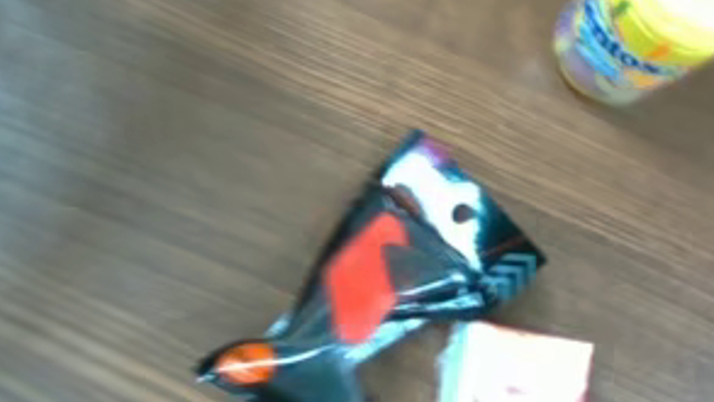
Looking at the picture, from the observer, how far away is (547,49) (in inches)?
14.98

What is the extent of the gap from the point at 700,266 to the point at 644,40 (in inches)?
4.65

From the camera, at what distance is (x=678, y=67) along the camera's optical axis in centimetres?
32.0

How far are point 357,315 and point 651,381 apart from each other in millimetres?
143

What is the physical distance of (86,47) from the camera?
346 millimetres

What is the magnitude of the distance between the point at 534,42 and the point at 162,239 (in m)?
0.20

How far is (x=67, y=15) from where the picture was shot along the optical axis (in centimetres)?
34.7

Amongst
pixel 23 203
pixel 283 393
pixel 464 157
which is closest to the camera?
pixel 283 393

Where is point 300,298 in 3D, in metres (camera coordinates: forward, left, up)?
(0.325, 0.024, -0.040)

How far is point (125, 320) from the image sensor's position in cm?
32.8

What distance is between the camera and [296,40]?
0.36m

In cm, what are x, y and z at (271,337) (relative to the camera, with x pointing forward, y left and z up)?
(31.5, 3.4, -5.4)

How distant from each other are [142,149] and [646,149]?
0.23 meters

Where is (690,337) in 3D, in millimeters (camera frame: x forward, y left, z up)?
(364, -148, -61)

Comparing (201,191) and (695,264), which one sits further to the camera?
(695,264)

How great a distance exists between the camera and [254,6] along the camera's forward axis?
0.36 metres

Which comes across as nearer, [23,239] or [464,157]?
[23,239]

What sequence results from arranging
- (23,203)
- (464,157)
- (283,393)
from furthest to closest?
1. (464,157)
2. (23,203)
3. (283,393)

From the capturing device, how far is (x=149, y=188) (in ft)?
1.11

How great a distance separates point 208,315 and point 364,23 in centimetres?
15.2

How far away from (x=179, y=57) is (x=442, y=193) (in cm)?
13.2

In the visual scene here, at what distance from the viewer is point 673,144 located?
38.0 centimetres

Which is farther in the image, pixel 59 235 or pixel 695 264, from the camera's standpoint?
pixel 695 264
